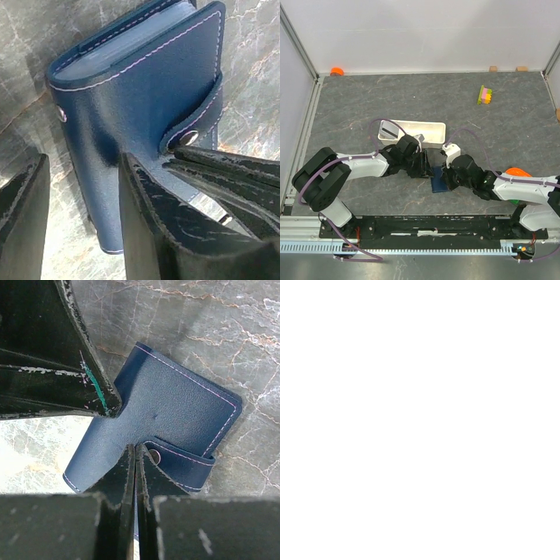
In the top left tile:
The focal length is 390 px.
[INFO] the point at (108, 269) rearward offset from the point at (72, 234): 4 centimeters
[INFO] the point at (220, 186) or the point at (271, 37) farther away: the point at (271, 37)
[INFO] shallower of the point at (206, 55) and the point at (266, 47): the point at (206, 55)
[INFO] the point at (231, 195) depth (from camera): 16 centimeters
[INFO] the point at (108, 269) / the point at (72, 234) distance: 5 centimeters
